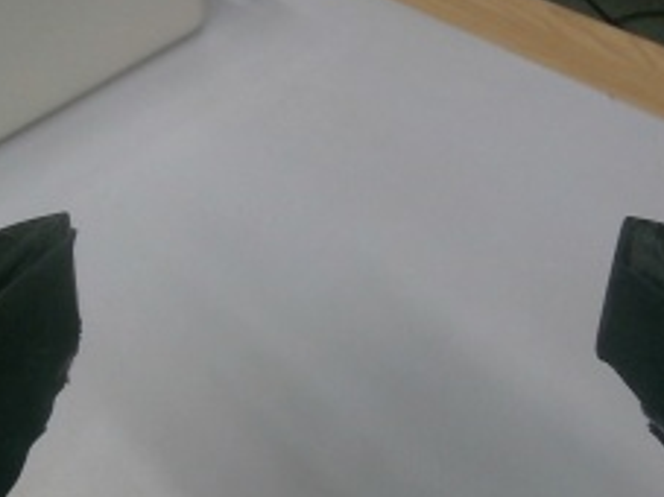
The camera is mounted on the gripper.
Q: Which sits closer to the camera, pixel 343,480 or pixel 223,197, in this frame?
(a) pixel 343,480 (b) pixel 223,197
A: a
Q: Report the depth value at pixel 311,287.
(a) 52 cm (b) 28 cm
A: b
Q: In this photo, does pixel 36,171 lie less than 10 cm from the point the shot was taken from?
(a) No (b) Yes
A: a
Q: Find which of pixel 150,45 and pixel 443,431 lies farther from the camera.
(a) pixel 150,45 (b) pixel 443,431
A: a
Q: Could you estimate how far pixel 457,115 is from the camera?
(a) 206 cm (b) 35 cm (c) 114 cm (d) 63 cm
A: b
